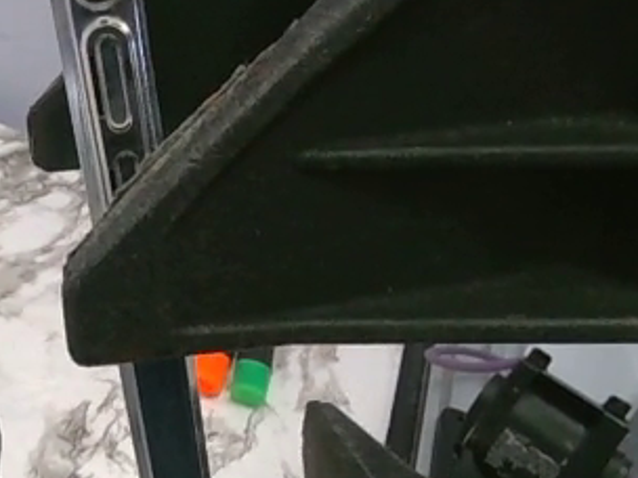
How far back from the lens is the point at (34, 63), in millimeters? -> 795 millimeters
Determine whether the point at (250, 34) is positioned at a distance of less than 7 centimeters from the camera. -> no
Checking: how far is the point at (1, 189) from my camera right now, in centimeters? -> 70.9 centimeters
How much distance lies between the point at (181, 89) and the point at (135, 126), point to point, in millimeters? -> 79 millimeters
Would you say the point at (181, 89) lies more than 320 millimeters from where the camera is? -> no
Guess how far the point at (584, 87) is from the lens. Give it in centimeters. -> 10.9 centimeters
